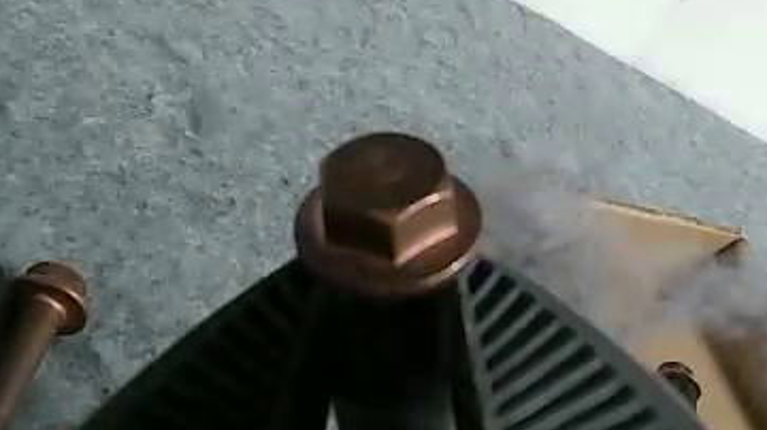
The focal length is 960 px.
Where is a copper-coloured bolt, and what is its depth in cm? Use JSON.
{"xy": [388, 228], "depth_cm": 10.6}
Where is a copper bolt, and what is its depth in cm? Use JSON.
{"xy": [52, 292], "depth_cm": 20.4}
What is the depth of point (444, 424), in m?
0.123
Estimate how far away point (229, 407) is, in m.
0.097
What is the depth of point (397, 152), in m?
0.114
